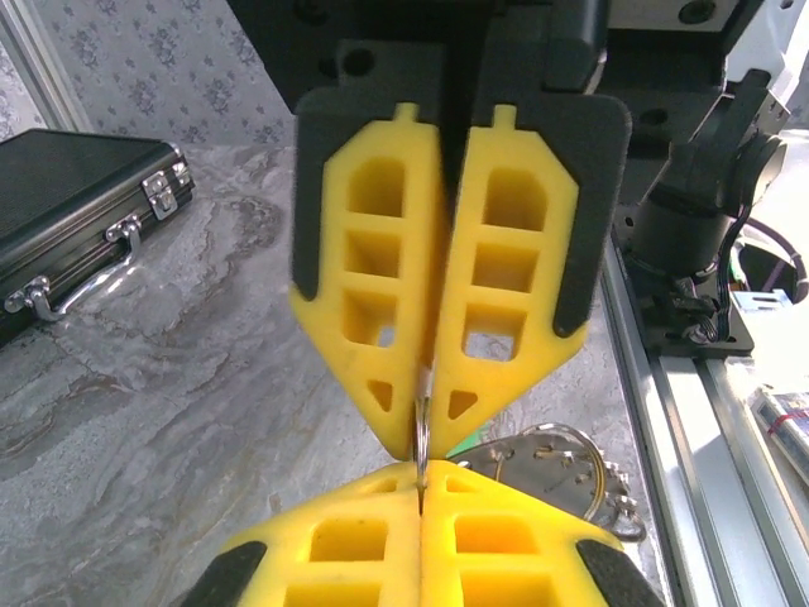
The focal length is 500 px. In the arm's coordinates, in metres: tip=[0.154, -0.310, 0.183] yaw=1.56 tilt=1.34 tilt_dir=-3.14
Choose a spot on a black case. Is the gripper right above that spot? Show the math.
Black case: pixel (77, 190)
Going straight down, the gripper lands at: (417, 491)
Gap right in the image ≈ -0.289 m
Gap up in the image ≈ 0.325 m
Image right, in the arm's axes = (cos(yaw), sin(yaw)) = (cos(1.56), sin(1.56)) = (0.011, 1.000)
Image up, in the arm's axes = (-sin(yaw), cos(yaw)) = (-1.000, 0.011)
Move = gap right · image right + gap up · image up = -0.289 · (0.011, 1.000) + 0.325 · (-1.000, 0.011) = (-0.328, -0.285) m
Target = tip + move = (0.154, -0.310) + (-0.328, -0.285) = (-0.174, -0.595) m
Distance to move = √((-0.328)² + (-0.285)²) = 0.435 m
Lined up (within 0.02 m)? 0.435 ≥ 0.02, so no
